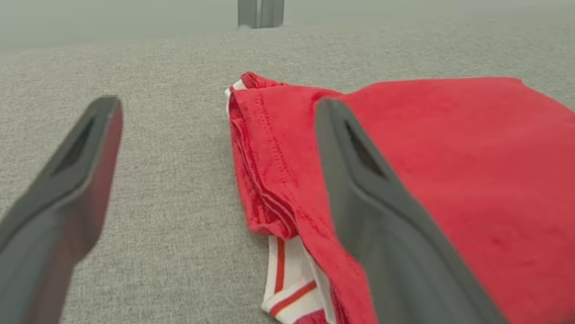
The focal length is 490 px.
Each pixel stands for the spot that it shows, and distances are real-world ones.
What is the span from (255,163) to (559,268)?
0.142m

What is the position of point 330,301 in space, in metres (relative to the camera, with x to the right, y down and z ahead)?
(0.017, 0.058, 0.219)

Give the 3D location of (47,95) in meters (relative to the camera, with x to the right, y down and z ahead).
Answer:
(-0.187, -0.051, 0.351)

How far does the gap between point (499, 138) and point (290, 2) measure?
56.3 cm

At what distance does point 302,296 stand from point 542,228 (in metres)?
0.109

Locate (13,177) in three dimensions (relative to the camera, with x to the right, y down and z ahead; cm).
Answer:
(-16.7, 1.1, 27.6)

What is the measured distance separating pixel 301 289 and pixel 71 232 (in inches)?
6.47

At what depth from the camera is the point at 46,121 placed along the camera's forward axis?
0.322 metres

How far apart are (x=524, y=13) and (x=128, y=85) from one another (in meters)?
0.425

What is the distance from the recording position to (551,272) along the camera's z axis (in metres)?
0.226

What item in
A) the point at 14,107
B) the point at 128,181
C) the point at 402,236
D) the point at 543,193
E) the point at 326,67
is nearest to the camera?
the point at 402,236

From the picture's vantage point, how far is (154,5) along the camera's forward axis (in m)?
0.721

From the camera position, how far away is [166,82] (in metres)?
0.372

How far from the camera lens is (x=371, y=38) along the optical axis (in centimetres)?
46.3

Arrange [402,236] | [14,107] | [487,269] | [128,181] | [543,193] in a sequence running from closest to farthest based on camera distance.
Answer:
1. [402,236]
2. [487,269]
3. [543,193]
4. [128,181]
5. [14,107]

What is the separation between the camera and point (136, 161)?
29.4 cm

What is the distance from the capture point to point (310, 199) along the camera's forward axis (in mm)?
250

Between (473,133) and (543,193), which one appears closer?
(543,193)

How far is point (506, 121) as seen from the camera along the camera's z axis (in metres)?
0.302

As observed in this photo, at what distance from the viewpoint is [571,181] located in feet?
0.861

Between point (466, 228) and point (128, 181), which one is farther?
point (128, 181)

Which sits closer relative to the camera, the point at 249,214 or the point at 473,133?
the point at 249,214

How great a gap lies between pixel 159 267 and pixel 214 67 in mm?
203
